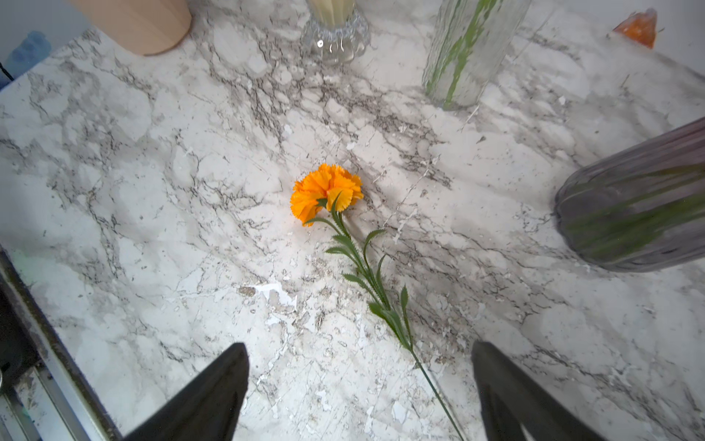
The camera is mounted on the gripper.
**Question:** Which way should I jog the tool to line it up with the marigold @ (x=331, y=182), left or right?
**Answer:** Left, that's it.

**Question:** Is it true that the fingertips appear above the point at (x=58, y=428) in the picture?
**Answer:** Yep.

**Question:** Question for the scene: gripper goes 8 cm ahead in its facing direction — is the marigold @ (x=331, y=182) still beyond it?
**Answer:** yep

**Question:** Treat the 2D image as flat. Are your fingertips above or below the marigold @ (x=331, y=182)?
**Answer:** In the 2D image, the fingertips are below the marigold @ (x=331, y=182).

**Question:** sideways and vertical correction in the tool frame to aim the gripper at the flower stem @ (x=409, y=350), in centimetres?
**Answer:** You'd move 4.8 cm right and 10.7 cm down.

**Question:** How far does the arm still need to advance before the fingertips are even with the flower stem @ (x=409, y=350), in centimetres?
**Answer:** Around 8.5 cm to go.

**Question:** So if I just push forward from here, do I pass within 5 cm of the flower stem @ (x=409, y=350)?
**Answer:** nope

